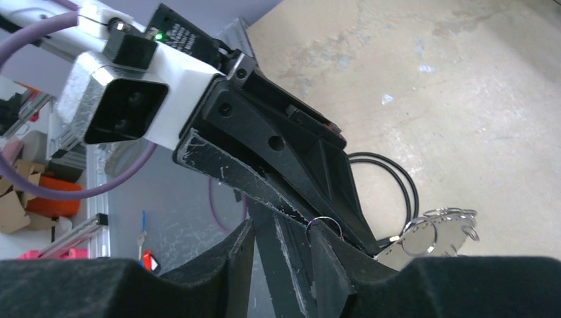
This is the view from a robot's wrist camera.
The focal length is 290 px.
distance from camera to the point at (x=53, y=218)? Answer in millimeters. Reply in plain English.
It's roughly 2105 millimeters from the lens.
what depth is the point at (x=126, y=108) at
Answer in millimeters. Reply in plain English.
Around 148 millimeters.
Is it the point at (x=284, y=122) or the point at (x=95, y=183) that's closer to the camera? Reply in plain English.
The point at (x=284, y=122).
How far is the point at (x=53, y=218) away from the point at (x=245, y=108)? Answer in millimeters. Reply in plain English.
Looks like 2626 millimeters.
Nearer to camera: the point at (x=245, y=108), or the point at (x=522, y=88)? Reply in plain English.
The point at (x=245, y=108), I think.
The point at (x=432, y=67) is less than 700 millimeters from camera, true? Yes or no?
yes
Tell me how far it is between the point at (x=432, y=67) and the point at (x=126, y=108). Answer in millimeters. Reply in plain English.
Close to 428 millimeters.
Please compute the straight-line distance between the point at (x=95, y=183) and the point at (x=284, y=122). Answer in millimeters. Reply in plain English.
Approximately 798 millimeters.
